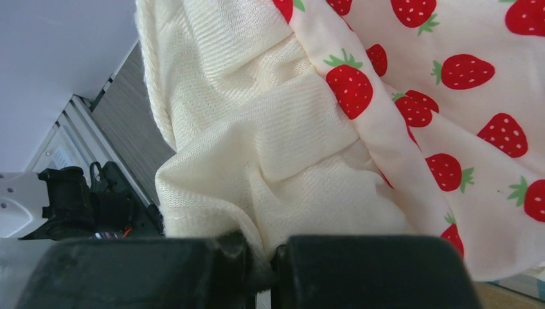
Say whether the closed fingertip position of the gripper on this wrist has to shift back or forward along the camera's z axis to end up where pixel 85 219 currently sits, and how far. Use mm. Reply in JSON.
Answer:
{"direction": "forward", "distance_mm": 205}

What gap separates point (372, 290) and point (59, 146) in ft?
2.361

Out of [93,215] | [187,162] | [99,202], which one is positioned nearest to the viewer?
[187,162]

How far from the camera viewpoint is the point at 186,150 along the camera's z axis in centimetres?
7.1

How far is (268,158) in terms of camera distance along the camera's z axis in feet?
0.235

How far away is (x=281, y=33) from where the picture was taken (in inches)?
2.76

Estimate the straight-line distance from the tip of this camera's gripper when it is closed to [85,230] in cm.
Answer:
32.6

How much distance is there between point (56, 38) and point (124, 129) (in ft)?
0.696

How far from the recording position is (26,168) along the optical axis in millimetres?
624

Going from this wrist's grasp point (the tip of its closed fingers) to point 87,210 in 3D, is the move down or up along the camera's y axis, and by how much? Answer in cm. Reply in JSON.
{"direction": "down", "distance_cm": 5.1}

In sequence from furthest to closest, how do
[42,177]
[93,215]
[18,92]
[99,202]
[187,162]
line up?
[18,92] → [99,202] → [93,215] → [42,177] → [187,162]

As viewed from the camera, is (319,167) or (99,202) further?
(99,202)

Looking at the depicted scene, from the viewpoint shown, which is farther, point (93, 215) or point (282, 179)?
point (93, 215)

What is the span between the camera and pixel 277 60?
0.071 meters

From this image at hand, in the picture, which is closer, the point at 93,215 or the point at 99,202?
the point at 93,215

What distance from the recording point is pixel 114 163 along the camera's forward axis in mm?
495

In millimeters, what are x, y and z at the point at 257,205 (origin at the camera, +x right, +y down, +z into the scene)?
(-3, 13, 74)

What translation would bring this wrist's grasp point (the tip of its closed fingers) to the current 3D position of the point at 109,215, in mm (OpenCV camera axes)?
(-233, 67, 259)

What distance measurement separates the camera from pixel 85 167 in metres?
0.535

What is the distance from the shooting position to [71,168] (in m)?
0.370

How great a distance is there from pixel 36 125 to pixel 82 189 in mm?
347

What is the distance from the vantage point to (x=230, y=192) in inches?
2.97

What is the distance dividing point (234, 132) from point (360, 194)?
0.037 m

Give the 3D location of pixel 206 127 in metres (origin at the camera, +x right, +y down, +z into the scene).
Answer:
(-0.016, -0.008, 0.073)

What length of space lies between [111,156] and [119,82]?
147mm

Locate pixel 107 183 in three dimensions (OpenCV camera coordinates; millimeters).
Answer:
(-282, 45, 483)

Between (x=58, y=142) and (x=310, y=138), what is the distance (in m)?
0.694
